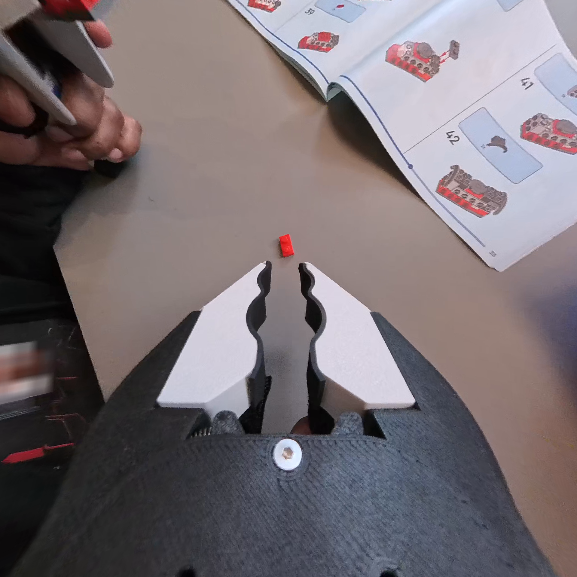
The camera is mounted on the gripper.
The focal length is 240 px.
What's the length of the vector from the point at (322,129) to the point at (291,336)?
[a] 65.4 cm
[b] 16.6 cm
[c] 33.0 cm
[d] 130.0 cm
b

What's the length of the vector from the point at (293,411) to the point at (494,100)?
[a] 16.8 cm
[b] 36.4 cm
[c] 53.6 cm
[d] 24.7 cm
d

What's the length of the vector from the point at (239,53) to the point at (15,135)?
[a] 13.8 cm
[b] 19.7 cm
b

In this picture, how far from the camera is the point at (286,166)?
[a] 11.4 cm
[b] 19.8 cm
b

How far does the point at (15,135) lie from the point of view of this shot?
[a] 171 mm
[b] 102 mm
a

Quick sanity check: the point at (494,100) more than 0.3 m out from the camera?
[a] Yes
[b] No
b

